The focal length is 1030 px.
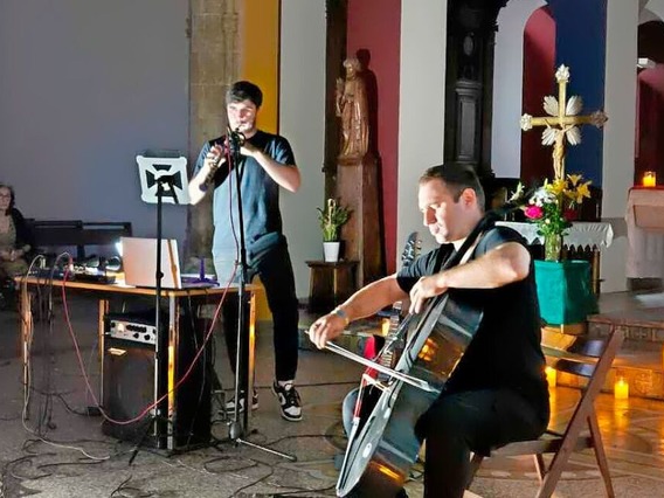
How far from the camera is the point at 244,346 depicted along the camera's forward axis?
16.0ft

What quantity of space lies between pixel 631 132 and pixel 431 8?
244cm

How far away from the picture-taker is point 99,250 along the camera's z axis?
36.3ft

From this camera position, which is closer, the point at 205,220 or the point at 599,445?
the point at 599,445

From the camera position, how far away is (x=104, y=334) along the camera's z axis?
4.80 meters

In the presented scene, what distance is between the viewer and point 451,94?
11044 millimetres

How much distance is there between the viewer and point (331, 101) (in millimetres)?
9773

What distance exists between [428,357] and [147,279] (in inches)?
78.5

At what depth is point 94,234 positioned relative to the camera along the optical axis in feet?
34.5

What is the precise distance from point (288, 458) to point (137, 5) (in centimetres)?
812

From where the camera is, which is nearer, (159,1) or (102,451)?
(102,451)

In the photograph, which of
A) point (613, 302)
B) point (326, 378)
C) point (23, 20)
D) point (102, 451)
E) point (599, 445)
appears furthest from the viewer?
point (23, 20)

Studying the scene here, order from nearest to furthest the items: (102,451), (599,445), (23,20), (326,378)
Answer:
(599,445), (102,451), (326,378), (23,20)

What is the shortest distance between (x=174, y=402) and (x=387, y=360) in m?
1.72

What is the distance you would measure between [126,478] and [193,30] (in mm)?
5945

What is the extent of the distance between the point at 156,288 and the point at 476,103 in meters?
7.41

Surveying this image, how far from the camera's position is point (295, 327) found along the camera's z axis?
5.07m

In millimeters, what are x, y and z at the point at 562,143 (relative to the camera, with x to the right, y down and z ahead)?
(2044, -937, 9120)

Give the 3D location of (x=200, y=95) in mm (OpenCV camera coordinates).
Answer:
(-1178, -1377, 9237)

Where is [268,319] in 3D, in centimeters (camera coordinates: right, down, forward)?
(-58, 64, 931)

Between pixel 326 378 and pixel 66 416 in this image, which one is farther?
pixel 326 378

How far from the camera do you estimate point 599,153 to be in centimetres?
1003

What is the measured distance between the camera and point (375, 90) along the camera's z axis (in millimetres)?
9694
